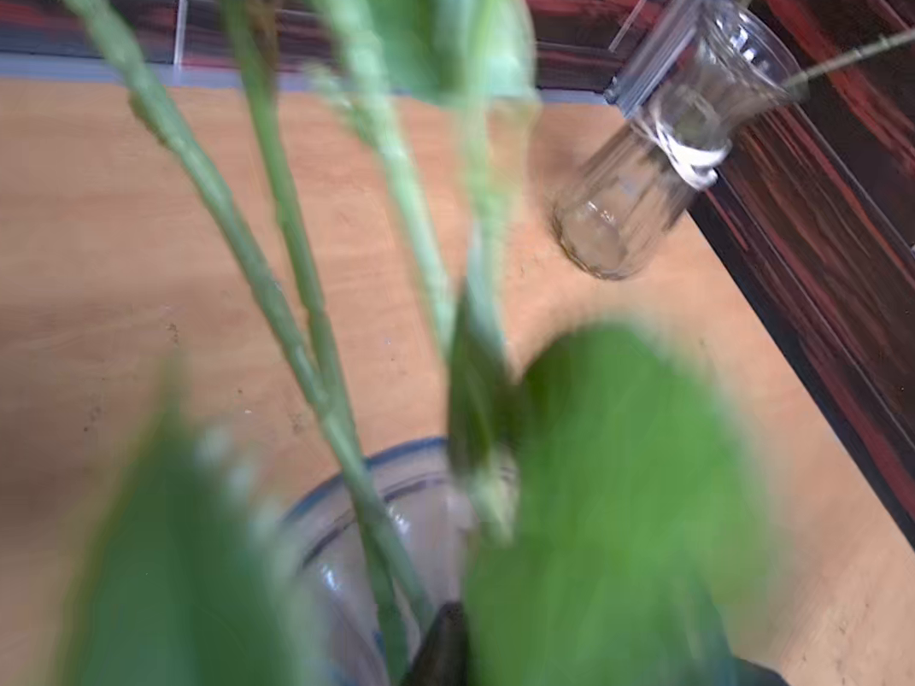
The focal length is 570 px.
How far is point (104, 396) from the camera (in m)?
0.279
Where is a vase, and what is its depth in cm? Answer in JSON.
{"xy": [626, 198], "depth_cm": 46.8}
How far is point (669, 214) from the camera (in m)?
0.476
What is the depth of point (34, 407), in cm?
26.3
